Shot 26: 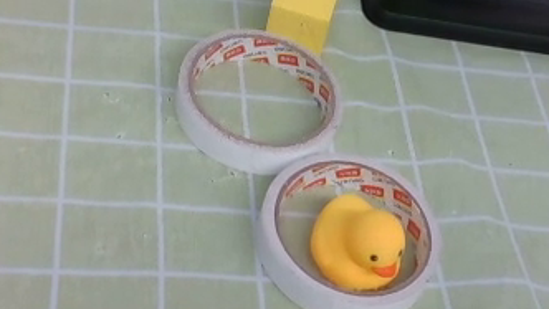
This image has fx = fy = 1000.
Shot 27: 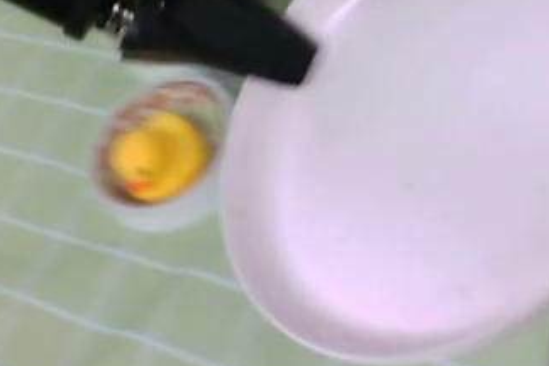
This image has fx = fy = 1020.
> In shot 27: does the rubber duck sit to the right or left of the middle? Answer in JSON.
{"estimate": "left"}
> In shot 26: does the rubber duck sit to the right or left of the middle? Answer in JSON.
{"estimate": "right"}
